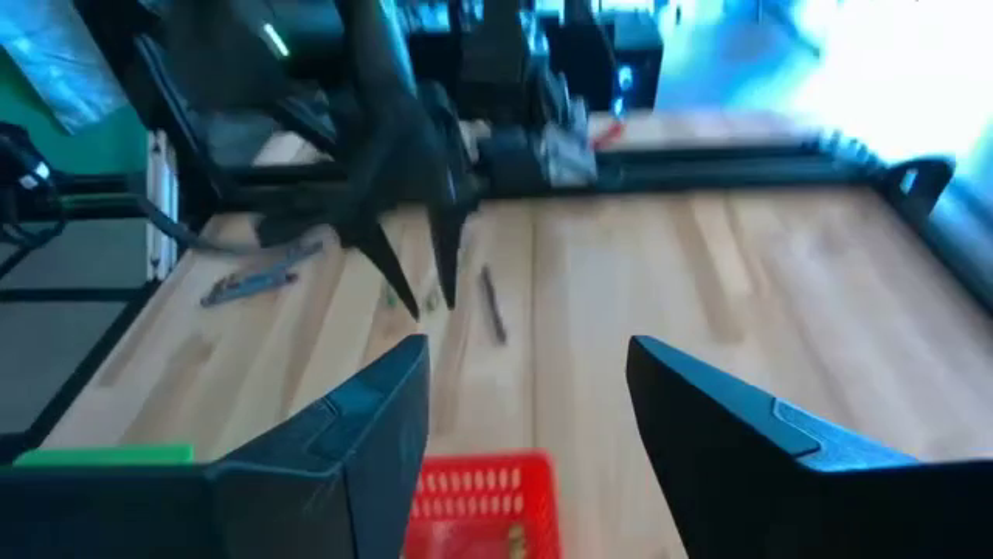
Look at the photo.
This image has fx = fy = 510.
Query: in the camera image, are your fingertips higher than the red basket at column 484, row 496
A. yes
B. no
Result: A. yes
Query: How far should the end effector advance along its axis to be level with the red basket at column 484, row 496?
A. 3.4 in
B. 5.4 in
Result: B. 5.4 in
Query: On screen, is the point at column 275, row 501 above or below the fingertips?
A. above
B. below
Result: B. below
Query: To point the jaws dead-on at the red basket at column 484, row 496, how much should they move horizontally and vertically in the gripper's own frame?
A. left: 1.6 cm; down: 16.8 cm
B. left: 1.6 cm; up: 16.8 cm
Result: A. left: 1.6 cm; down: 16.8 cm
